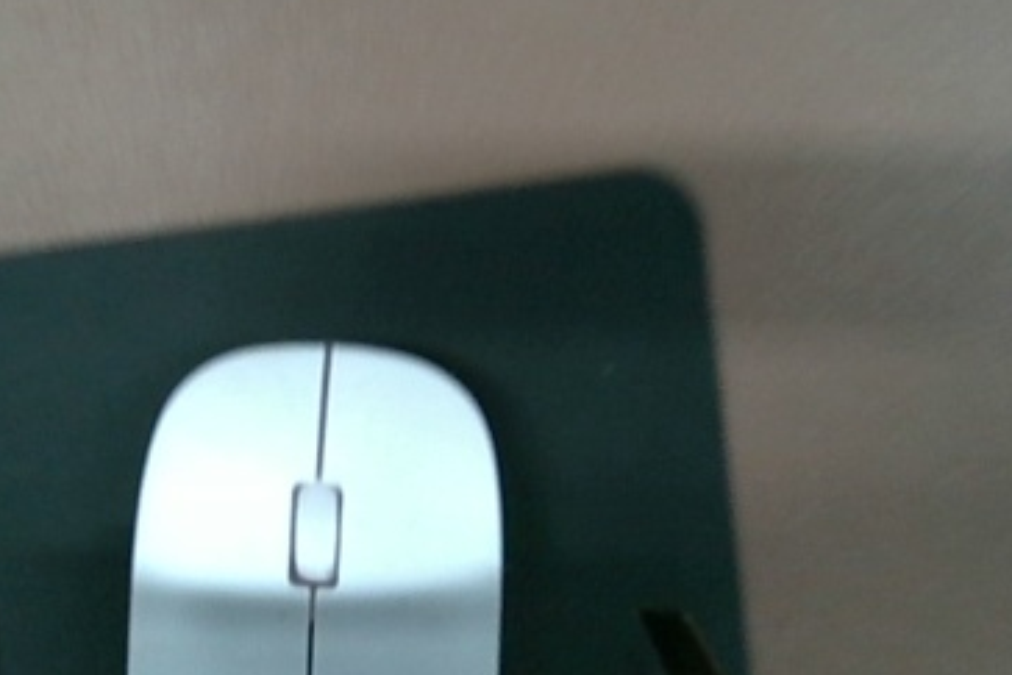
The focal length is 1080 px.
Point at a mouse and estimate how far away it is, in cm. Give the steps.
Pixel: (312, 634)
Edges: (129, 630), (499, 630)
Apparent span = 499 - 129 = 370 px
Real span ≈ 5.7 cm
Depth = focal length × real span / apparent span = 1080 × 5.7 / 370 = 16.6 cm
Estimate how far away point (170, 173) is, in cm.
18.2
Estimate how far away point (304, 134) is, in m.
0.18
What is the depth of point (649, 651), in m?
0.14
